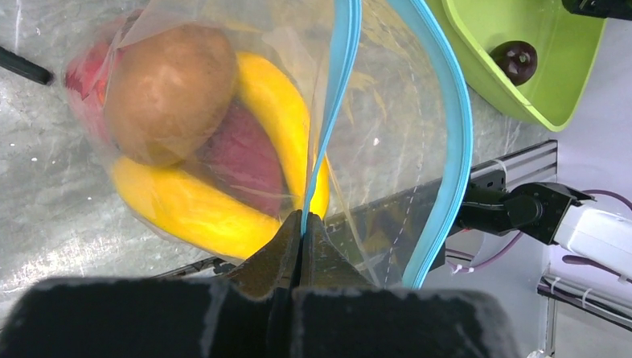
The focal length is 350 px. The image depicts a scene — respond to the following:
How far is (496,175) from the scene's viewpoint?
1.814ft

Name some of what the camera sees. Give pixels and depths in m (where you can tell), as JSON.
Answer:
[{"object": "yellow banana", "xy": [182, 209], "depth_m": 0.206}, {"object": "purple eggplant", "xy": [239, 158], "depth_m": 0.222}, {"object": "bag", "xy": [383, 105]}, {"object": "brown round fruit", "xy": [170, 92], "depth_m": 0.178}, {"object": "teal zipper", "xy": [341, 80]}]

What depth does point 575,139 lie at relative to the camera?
634mm

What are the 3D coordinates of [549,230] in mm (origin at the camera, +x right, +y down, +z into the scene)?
(268, 59, 390)

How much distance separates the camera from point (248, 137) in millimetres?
221

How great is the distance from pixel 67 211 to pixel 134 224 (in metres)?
0.048

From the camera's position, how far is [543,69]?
56.1cm

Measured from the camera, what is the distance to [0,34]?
0.232 metres

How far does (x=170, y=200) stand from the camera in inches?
8.05

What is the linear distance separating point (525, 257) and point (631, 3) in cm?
45.2

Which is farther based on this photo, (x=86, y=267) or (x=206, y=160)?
(x=86, y=267)

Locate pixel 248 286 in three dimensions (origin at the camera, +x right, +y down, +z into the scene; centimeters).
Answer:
(-1.4, 2.3, 7.3)

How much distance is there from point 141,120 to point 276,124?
0.078 metres

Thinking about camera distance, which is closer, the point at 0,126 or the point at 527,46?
the point at 0,126

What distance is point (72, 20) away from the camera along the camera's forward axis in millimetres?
250

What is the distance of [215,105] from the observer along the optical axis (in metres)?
0.196

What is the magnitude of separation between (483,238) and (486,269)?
0.063m

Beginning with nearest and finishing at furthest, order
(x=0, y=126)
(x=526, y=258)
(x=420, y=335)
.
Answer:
(x=420, y=335), (x=0, y=126), (x=526, y=258)
